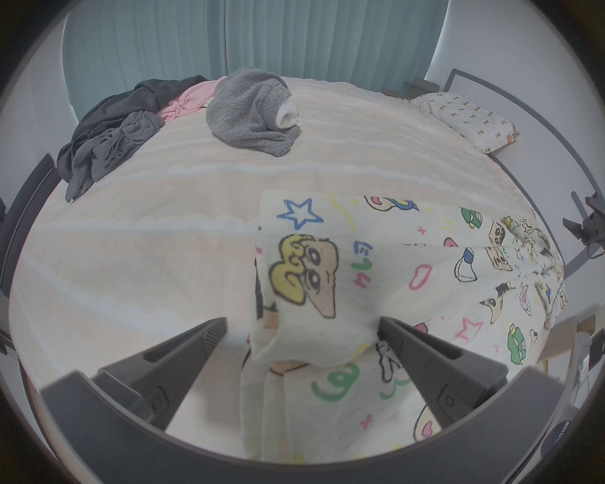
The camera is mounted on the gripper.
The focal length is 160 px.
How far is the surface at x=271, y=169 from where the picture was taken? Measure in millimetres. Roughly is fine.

About 160 mm from the camera.

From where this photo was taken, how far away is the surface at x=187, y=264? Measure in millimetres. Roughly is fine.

The depth is 98 mm.

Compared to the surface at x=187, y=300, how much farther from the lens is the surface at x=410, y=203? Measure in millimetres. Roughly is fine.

47 mm behind.

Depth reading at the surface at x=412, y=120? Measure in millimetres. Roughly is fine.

Roughly 375 mm.

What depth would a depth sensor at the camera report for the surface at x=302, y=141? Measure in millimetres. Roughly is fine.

Approximately 200 mm.

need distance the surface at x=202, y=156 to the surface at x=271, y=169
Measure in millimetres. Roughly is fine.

96 mm or so.

